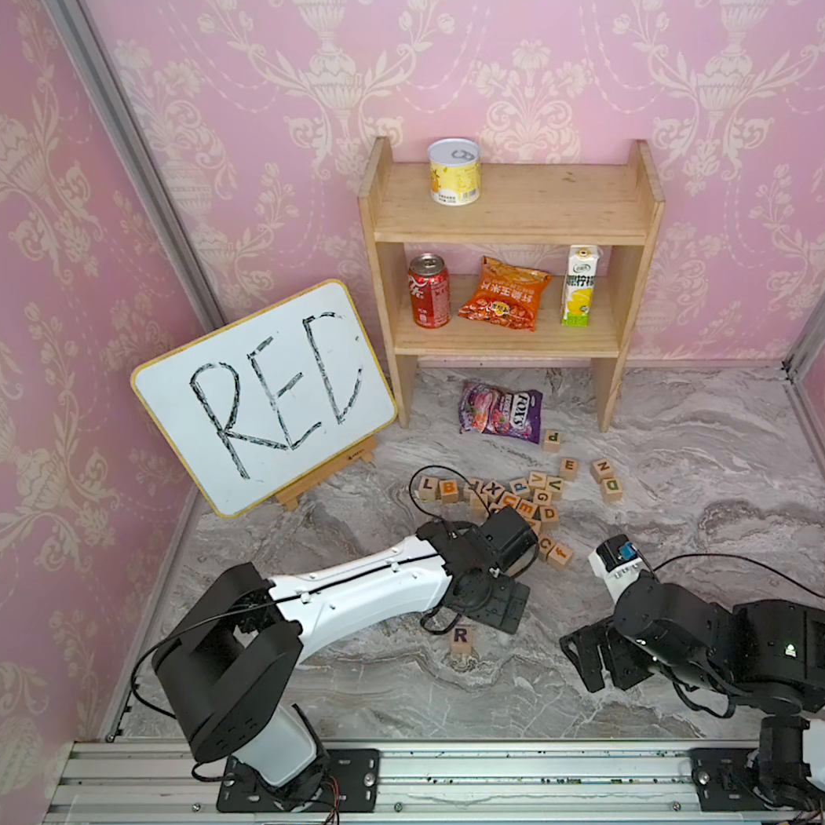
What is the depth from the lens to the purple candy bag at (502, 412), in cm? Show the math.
Edge pixels: (460, 407), (543, 417)
Real size ~ 16.4 cm
Size in the image = sqrt((543 - 460)**2 + (417 - 407)**2) = 84 px
Focal length ~ 580 px
Depth = focal length * real size / size in the image = 580 * 16.4 / 84 = 113.2 cm
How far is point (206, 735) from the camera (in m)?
0.431
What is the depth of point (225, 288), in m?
1.119
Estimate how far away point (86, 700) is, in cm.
81.9
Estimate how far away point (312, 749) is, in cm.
63.4
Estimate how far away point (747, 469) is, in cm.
106.6
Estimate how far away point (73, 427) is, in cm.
78.8
